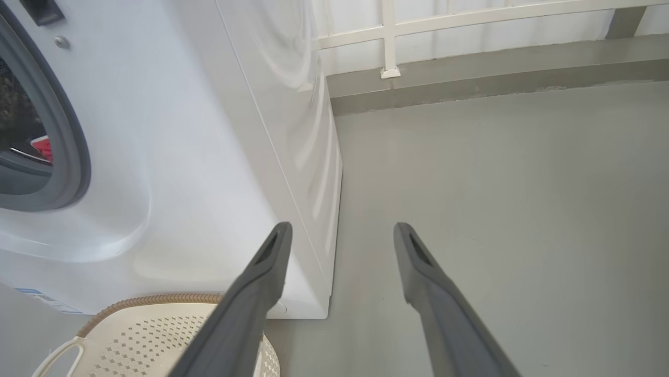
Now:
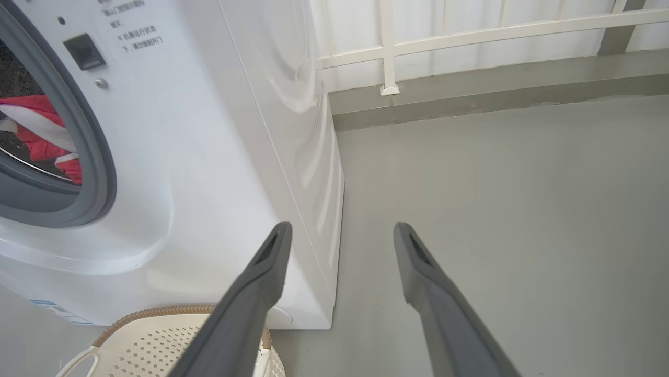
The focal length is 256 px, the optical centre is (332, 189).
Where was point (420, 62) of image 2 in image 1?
[423, 44]
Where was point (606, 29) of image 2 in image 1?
[616, 11]
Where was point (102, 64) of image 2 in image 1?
[61, 18]
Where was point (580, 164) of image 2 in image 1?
[587, 151]
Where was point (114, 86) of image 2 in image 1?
[76, 45]
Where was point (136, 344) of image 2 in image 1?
[123, 334]
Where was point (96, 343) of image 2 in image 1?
[80, 334]
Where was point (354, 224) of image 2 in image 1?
[352, 211]
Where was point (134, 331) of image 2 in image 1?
[121, 320]
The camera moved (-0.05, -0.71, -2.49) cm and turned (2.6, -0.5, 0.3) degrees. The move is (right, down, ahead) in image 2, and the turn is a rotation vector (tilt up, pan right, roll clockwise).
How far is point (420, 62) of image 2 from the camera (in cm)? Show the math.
Same point in image 1: (423, 44)
Lens distortion: small
With the camera's turn undone = (423, 44) rotated by (-2.6, 0.5, -0.3) degrees = (423, 58)
Shift in y = 58 - 62 = -4 px, too small to triangulate
Depth by eye ≈ 99.7 cm
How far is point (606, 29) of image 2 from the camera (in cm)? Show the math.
Same point in image 1: (616, 11)
Lens distortion: too large to triangulate
Depth by eye ≈ 83.4 cm
